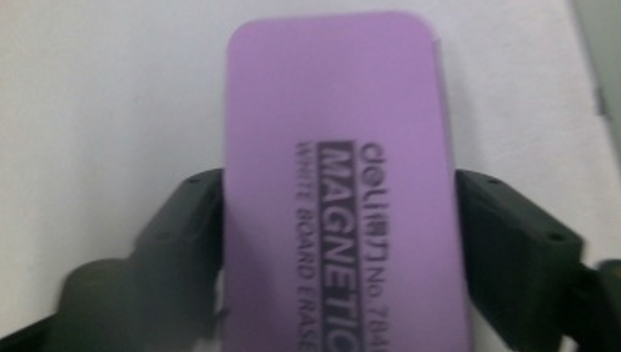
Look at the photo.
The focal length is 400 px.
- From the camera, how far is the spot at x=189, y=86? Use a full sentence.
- Measured from the camera, the spot at x=189, y=86 is 12.2 cm away.
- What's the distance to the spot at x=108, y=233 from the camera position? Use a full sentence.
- The camera's distance to the spot at x=108, y=233 comes out to 11.3 cm.
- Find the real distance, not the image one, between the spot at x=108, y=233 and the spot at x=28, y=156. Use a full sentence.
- As the crow flies, the spot at x=108, y=233 to the spot at x=28, y=156 is 3.7 cm.
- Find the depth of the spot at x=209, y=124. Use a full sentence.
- From where the picture was taken, the spot at x=209, y=124 is about 11.9 cm away.
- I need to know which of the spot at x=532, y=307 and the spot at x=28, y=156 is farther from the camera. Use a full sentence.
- Looking at the spot at x=532, y=307 and the spot at x=28, y=156, the one further back is the spot at x=28, y=156.
